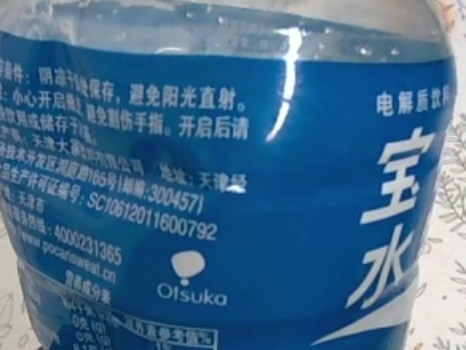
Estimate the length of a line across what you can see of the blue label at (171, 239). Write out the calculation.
Physical size ≈ 5.2 cm
Edges: (9, 229), (416, 256)
Size in the image = √((416 − 9)² + (256 − 229)²) = 408 px
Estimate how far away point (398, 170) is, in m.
0.067
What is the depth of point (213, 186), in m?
0.062
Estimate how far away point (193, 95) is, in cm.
5.9
